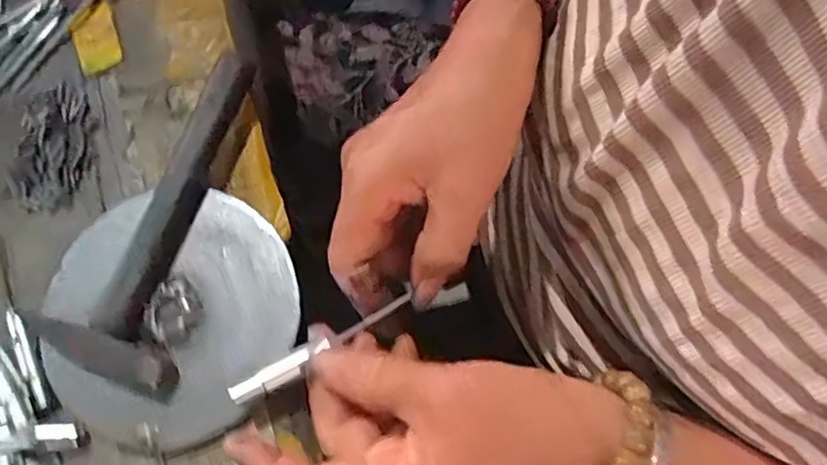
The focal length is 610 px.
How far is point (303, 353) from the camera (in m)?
0.291
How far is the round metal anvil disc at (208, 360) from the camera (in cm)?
30.4
